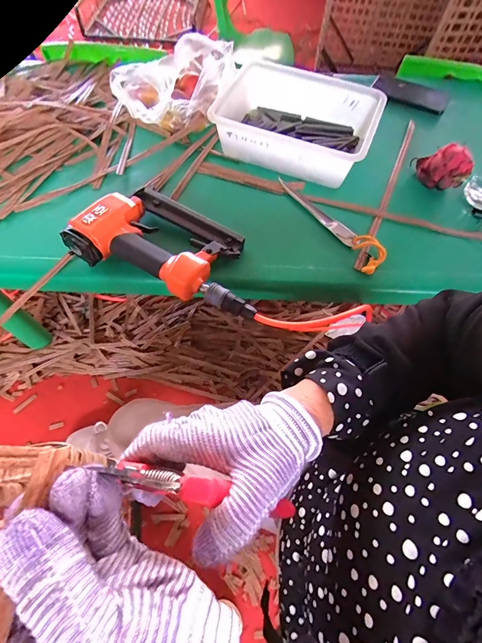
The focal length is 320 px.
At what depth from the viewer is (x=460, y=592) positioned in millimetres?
154

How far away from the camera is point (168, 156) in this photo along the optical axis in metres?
0.593

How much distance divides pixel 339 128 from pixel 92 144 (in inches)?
17.97

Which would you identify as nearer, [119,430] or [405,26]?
[119,430]

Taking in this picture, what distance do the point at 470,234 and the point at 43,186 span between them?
2.326 feet

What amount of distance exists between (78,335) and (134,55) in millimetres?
692

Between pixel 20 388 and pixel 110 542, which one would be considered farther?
pixel 20 388

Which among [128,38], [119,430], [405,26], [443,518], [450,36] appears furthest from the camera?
[128,38]

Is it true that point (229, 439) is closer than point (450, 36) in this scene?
Yes

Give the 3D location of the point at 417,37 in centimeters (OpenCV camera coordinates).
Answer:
(77.0, -123.7, 141.7)

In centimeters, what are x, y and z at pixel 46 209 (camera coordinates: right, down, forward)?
(-31.3, -18.0, 52.2)

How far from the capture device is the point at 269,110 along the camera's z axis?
660 mm

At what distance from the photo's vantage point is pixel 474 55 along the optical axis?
43.09 inches

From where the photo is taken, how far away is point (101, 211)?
0.448 meters

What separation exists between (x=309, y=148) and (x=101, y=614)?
560mm

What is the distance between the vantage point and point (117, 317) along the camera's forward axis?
928 mm

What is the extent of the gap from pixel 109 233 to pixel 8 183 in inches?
10.16

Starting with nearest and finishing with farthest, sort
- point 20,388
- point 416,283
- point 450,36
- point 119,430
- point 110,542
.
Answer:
point 110,542, point 119,430, point 416,283, point 20,388, point 450,36

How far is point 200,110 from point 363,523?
67.8 centimetres

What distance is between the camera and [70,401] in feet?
2.788

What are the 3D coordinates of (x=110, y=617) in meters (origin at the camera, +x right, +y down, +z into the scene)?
(-0.048, 0.108, 0.118)

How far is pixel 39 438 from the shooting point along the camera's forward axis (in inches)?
31.69

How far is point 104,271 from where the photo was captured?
489 mm
